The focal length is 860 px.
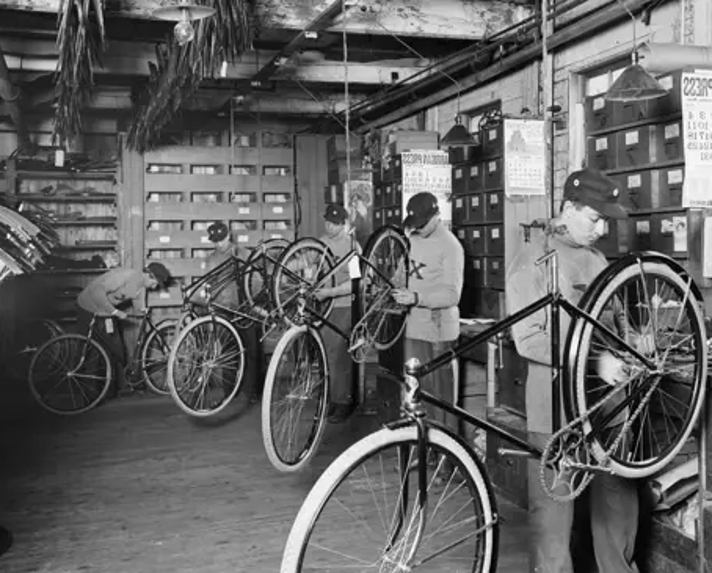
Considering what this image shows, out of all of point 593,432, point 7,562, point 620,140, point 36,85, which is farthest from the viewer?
point 36,85

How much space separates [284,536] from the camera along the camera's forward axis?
14.0 feet

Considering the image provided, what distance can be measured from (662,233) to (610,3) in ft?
4.94

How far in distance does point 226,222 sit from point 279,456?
5293 mm

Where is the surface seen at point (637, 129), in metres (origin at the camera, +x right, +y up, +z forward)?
(1.61, 0.90, 4.87)

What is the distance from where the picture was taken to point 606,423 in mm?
2962

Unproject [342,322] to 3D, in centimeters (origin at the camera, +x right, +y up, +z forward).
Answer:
(-10, -29, 692)

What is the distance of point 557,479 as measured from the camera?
2859 millimetres

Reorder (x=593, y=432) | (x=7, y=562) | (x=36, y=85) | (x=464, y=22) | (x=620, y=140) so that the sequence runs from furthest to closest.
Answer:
(x=36, y=85)
(x=464, y=22)
(x=620, y=140)
(x=7, y=562)
(x=593, y=432)

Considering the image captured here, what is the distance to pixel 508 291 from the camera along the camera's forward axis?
3.15 metres

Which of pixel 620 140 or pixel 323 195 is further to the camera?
pixel 323 195

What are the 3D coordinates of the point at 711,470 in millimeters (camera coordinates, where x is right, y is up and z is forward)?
(1306, -675, 3095)

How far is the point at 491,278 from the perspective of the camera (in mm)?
6523

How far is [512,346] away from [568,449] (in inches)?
83.6

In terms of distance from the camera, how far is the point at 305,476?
531 centimetres

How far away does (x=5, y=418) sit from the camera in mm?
7580

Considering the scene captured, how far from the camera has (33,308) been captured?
9537mm

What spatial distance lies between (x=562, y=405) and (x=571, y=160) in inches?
132

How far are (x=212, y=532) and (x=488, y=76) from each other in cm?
430

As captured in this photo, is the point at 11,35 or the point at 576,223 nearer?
the point at 576,223

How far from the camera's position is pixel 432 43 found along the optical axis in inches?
307

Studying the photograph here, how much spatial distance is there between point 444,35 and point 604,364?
4227 millimetres

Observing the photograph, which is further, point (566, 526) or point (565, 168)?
point (565, 168)
